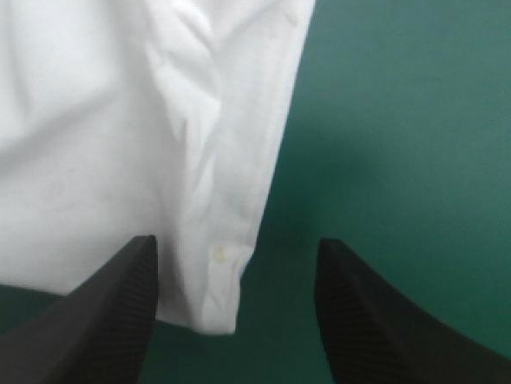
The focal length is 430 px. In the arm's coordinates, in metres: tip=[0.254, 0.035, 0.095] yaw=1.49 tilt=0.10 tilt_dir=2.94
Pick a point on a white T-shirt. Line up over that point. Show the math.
White T-shirt: at (124, 92)
Going straight down, the gripper lands at: (236, 244)
Gap right in the image ≈ -0.033 m
Gap up in the image ≈ 0.046 m
Image right, in the arm's axes = (cos(yaw), sin(yaw)) = (cos(1.49), sin(1.49)) = (0.081, 0.997)
Image up, in the arm's axes = (-sin(yaw), cos(yaw)) = (-0.997, 0.081)
Move = gap right × image right + gap up × image up = -0.033 × (0.081, 0.997) + 0.046 × (-0.997, 0.081) = (-0.049, -0.029) m
Goal = tip + move = (0.254, 0.035) + (-0.049, -0.029) = (0.205, 0.006) m
Distance to move = √((-0.049)² + (-0.029)²) = 0.057 m
Lined up already (within 0.02 m)? 0.057 ≥ 0.02, so no
